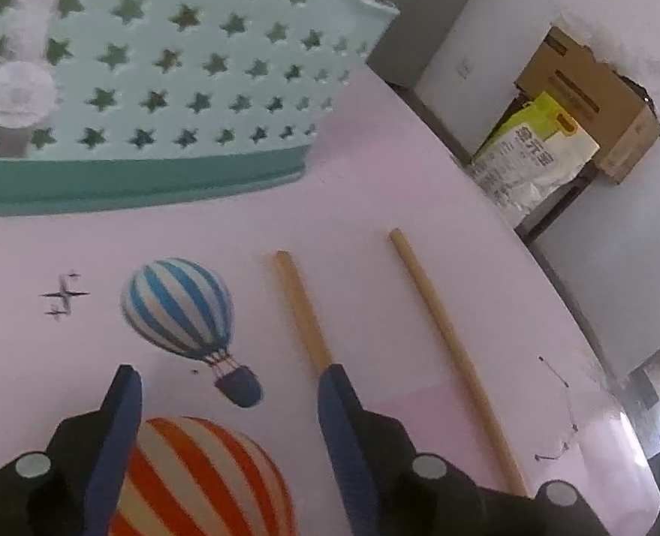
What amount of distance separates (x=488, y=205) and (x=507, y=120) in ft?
3.987

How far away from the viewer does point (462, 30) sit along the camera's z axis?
6.248 ft

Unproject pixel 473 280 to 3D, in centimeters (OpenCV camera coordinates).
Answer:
(8.6, 0.7, 26.5)

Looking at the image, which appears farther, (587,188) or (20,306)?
(587,188)

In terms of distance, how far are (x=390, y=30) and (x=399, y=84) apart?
0.330 meters

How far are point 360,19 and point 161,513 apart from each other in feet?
0.606

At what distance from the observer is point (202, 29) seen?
12.6cm

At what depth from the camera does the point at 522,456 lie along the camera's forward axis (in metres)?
0.192

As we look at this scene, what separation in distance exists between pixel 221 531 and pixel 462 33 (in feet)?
7.354

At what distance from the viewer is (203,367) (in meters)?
0.141

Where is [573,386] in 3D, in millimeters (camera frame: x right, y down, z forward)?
(154, 70, 250)

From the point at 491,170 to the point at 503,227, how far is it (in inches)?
42.98

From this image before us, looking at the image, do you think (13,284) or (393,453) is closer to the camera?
(393,453)

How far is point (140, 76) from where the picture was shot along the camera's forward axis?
12.7 cm

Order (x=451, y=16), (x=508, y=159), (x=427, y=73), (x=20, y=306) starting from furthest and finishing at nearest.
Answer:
(x=427, y=73) → (x=451, y=16) → (x=508, y=159) → (x=20, y=306)

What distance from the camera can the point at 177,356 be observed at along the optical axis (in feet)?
0.455

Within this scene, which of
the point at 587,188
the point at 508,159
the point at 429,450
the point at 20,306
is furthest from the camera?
the point at 587,188

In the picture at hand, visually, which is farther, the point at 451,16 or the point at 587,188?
the point at 451,16

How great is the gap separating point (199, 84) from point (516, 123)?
140.6 cm

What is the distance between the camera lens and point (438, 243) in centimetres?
27.0

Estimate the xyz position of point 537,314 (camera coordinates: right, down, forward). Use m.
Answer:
(0.138, 0.030, 0.280)

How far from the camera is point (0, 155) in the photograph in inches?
4.62

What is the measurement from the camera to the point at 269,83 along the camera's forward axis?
0.166 meters
